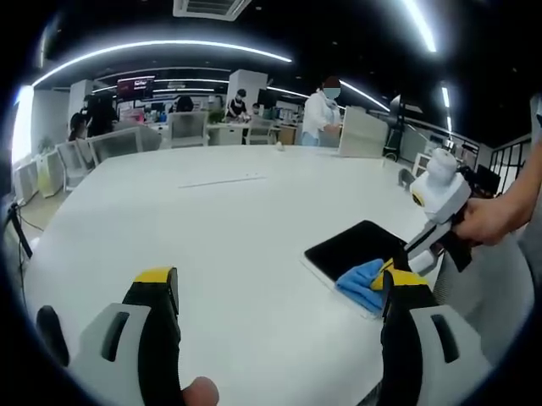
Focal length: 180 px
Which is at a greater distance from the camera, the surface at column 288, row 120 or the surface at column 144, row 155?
The surface at column 288, row 120 is farther.

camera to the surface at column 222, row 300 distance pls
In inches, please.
The camera is 8.2 inches from the surface at column 222, row 300.

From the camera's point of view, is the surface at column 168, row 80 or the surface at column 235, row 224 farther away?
The surface at column 168, row 80 is deeper.

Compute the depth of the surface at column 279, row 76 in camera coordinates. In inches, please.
Somewhere near 126.8 inches.

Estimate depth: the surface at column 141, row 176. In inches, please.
Around 22.4 inches.

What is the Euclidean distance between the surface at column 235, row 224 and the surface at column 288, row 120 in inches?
approx 153.6 inches

